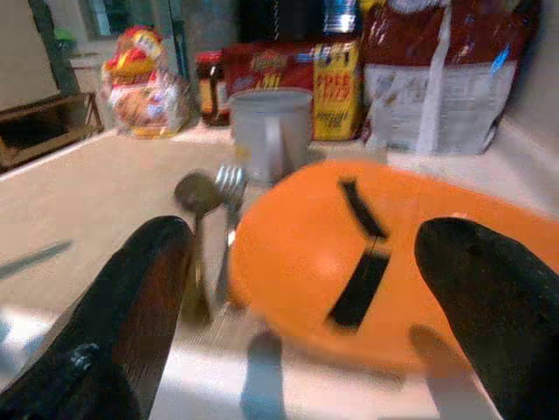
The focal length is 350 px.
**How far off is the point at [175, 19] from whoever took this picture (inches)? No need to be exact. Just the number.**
22

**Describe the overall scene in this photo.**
A gripper's two dark fingers reach over a light-coloured surface holding a spoon, a fork, a mug and a large rounded object with black strips on it. Behind them are packaged goods, including a jar, a box and bags, in what looks like an indoor room.

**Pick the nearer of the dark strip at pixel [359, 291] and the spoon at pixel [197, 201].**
dark strip

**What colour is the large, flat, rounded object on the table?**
Bright orange

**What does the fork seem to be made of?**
The fork seems to be made of shiny metal.

